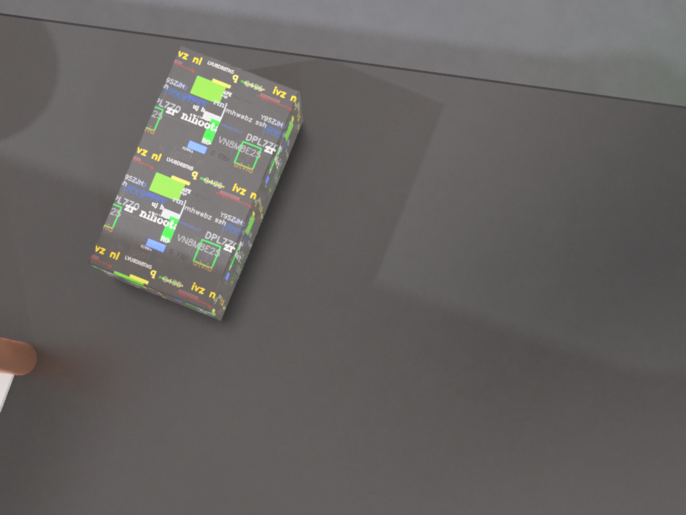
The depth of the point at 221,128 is 26.3 inches.
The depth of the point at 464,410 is 28.3 inches.
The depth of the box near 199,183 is 26.2 inches.
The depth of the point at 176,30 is 54.5 inches.
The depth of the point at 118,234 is 26.0 inches.
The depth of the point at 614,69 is 54.4 inches.
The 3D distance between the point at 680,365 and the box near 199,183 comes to 11.7 inches.
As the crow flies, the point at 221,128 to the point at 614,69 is 32.1 inches.
